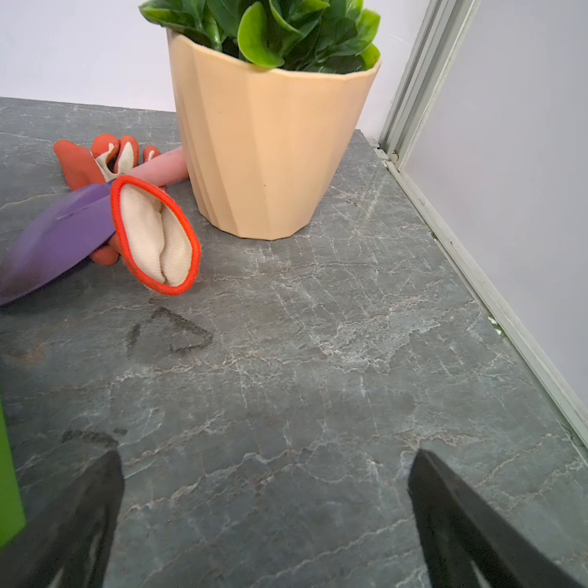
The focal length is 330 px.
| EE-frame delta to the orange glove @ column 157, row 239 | 0.064 meters left / 0.026 meters up / 0.117 meters forward |
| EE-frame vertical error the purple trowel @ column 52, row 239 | 0.022 meters up |
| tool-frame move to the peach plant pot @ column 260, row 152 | 0.005 meters left / 0.066 meters up / 0.148 meters forward |
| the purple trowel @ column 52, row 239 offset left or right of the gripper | 0.132 meters left |
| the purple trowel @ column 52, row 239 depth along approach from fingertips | 0.128 meters |
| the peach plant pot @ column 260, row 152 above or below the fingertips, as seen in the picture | above |
